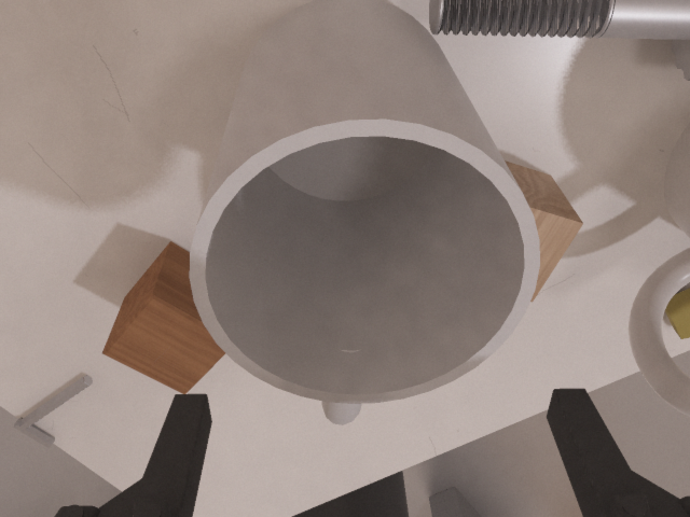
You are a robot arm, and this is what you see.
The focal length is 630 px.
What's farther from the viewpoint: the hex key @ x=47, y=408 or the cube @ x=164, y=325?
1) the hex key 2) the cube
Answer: 1) the hex key
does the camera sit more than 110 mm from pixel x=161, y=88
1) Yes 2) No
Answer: 1) Yes
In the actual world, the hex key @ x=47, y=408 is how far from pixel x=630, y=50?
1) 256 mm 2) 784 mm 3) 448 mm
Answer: 1) 256 mm
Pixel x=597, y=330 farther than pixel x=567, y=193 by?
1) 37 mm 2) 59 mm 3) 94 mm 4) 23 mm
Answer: 1) 37 mm
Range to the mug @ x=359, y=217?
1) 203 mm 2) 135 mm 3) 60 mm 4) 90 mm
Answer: 1) 203 mm
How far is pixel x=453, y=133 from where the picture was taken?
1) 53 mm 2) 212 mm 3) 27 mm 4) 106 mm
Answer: 4) 106 mm
